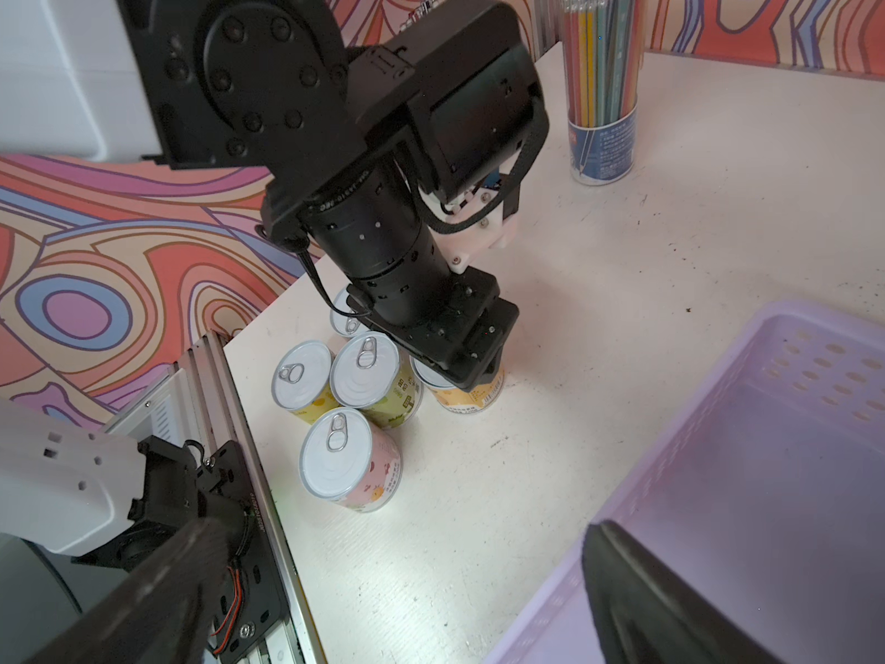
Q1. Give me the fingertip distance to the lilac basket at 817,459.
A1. Approximately 31.3 cm.

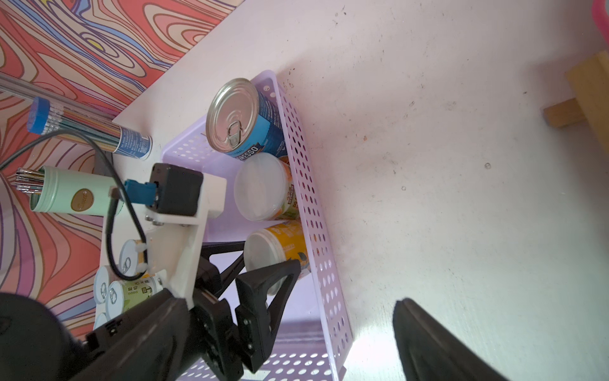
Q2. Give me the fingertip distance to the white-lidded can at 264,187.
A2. Approximately 16.5 cm.

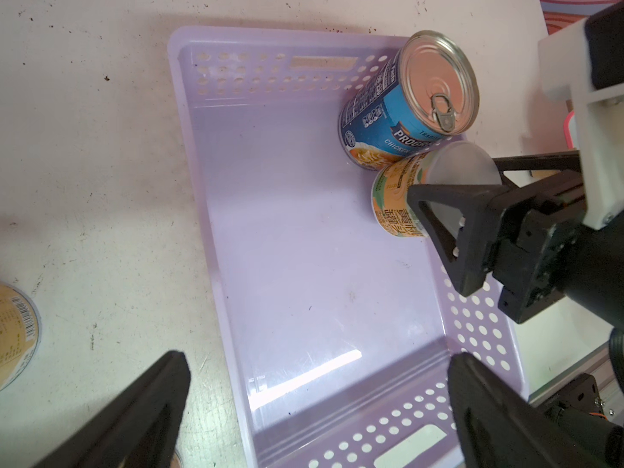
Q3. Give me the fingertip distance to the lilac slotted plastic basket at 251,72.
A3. Approximately 21.7 cm.

